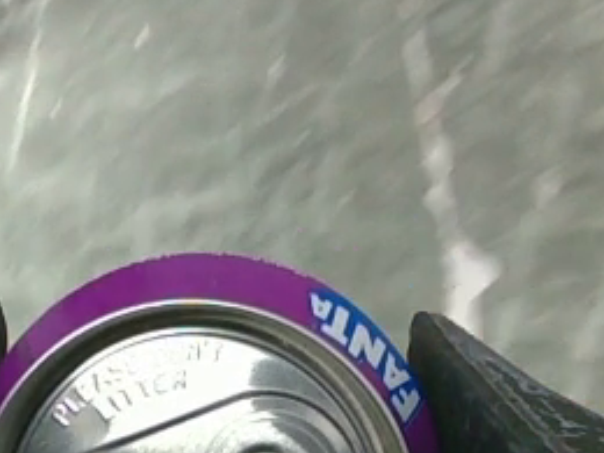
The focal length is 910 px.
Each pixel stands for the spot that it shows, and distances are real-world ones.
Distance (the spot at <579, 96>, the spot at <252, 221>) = 12.0 centimetres.
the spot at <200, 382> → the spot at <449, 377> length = 3.7 centimetres.
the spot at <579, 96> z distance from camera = 31.9 centimetres.
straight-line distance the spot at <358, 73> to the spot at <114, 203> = 9.4 centimetres.
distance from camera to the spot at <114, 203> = 30.0 centimetres.
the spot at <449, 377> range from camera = 12.7 centimetres.
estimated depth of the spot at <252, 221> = 30.3 centimetres.
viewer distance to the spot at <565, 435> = 10.3 centimetres.
